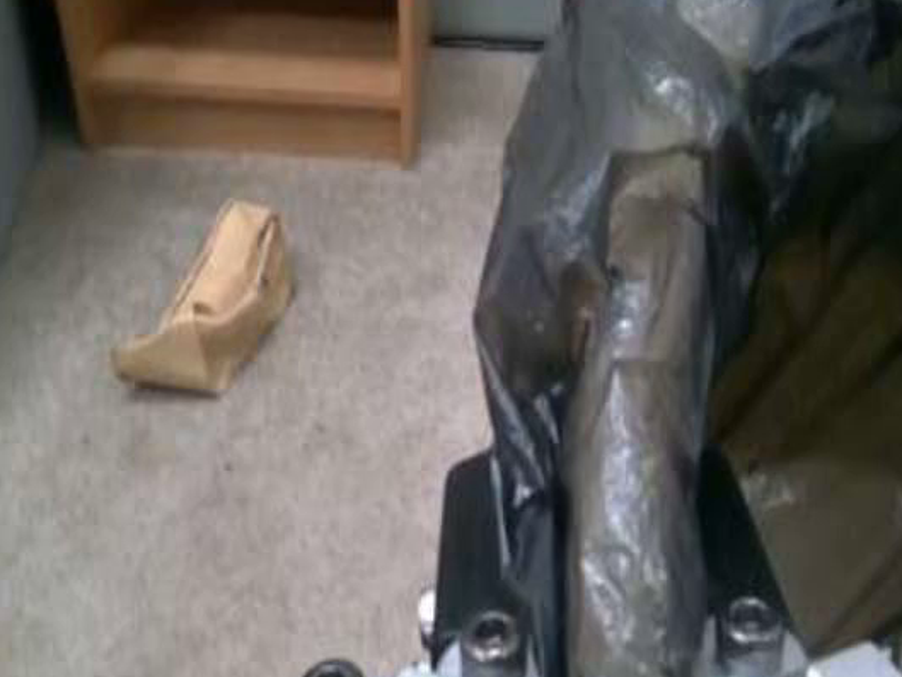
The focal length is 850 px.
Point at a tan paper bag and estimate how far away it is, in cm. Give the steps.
Location: (232, 297)
Opposite edges: (158, 386), (280, 226)
Size in pixels = √((280 − 158)² + (386 − 226)²) = 201 px
True size ≈ 16.9 cm
Depth = focal length × true size / size in pixels = 850 × 16.9 / 201 = 71.5 cm
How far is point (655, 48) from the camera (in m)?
0.141
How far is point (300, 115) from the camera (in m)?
0.995
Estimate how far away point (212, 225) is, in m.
0.884
